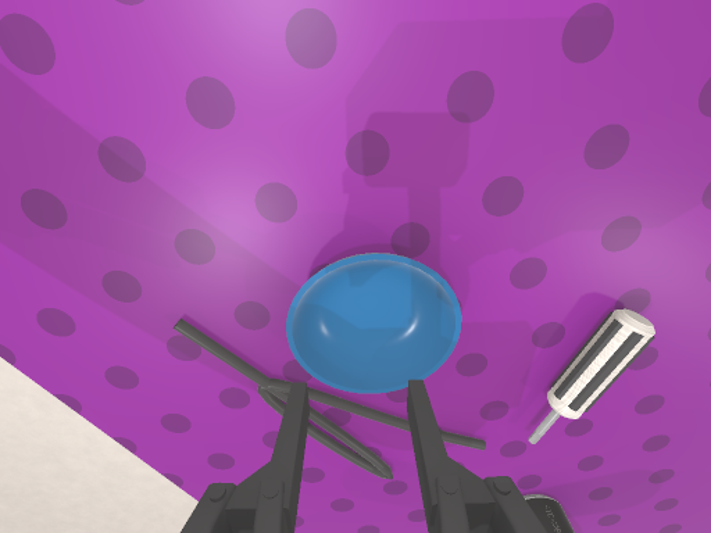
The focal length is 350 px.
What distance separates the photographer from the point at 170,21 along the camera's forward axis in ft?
0.439

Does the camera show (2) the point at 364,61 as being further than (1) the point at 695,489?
No

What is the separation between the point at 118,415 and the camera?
0.235m

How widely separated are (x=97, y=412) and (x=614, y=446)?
37.3 cm

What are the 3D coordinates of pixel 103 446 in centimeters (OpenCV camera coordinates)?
(-97.5, 69.6, 135.9)

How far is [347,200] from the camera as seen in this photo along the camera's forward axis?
0.169 metres

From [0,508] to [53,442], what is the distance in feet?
1.943

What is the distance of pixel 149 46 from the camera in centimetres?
13.7

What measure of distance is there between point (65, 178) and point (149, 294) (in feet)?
0.219

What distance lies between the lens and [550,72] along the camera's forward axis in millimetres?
146

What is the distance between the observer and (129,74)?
14.2 cm

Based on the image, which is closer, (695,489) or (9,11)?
(9,11)

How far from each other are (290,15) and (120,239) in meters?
0.131

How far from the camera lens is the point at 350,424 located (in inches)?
9.71

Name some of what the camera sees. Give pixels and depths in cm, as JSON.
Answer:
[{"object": "screwdriver", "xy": [596, 367], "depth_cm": 20.2}, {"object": "bowl", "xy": [374, 324], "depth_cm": 20.0}]

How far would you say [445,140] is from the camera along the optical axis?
0.158 metres

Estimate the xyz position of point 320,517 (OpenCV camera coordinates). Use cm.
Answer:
(-3.1, 21.6, 30.3)

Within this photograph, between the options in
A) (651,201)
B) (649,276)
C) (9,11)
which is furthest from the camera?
(649,276)
